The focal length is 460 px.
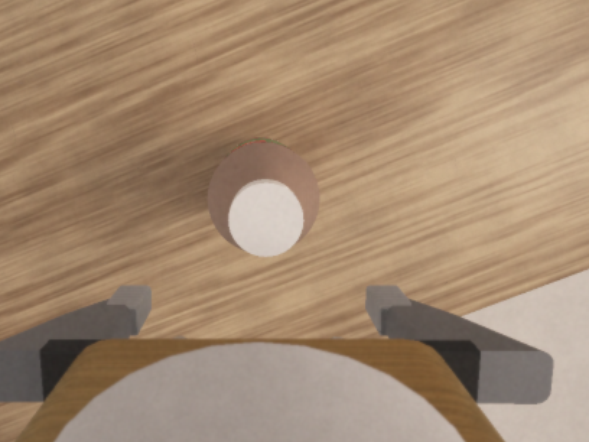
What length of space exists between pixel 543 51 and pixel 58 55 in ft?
1.171

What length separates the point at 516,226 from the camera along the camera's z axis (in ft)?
1.236

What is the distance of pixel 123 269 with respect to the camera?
0.357m

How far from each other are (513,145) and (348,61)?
139 mm

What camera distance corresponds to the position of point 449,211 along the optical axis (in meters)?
0.370

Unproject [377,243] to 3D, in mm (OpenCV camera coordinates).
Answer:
(63, 17, 370)

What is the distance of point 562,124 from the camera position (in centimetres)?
36.3

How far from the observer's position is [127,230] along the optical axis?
0.351 meters

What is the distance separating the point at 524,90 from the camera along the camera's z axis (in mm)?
356

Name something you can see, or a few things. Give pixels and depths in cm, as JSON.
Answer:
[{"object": "bottle", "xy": [263, 204], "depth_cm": 18.4}]

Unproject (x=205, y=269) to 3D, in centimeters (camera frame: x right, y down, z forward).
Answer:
(-7.0, 3.8, 36.3)

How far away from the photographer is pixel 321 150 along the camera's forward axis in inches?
13.85

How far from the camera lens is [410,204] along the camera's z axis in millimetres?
366
